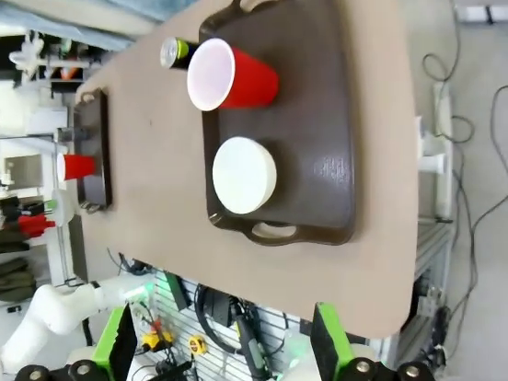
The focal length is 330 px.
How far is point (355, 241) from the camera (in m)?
0.417
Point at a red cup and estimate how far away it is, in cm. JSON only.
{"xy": [230, 85], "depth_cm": 39.0}
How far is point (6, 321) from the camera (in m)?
3.910
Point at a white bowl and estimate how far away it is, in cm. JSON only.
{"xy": [245, 171], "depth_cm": 47.2}
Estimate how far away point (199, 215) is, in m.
0.665
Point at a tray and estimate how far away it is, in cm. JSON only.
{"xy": [292, 33], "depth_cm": 43.3}
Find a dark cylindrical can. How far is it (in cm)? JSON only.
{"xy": [178, 51], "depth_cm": 46.1}
